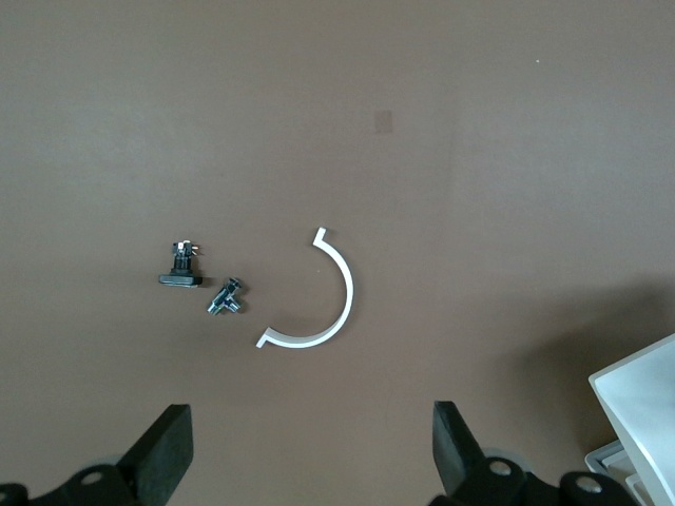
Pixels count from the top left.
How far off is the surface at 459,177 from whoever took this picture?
about 55.6 centimeters
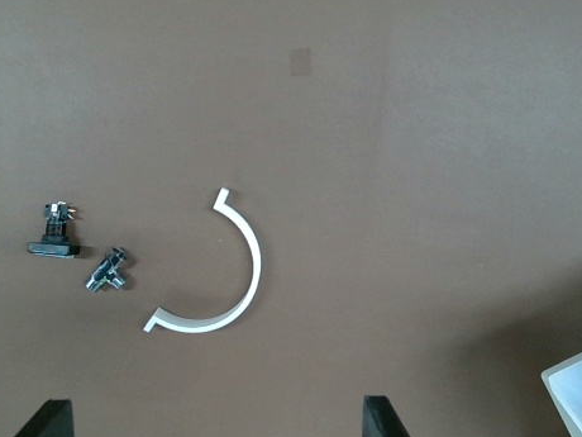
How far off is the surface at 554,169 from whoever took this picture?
about 57.6 centimeters
